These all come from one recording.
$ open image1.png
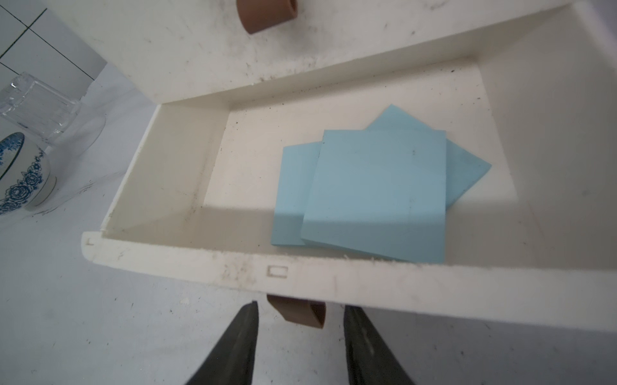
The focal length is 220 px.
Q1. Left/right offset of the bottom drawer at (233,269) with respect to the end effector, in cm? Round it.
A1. 3 centimetres left

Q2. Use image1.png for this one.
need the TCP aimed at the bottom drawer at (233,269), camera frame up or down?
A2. Up

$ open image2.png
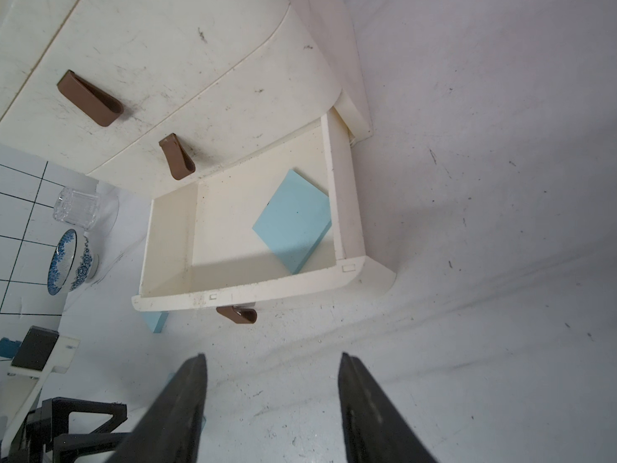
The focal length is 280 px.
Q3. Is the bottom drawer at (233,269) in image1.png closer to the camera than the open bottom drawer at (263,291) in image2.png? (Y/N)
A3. Y

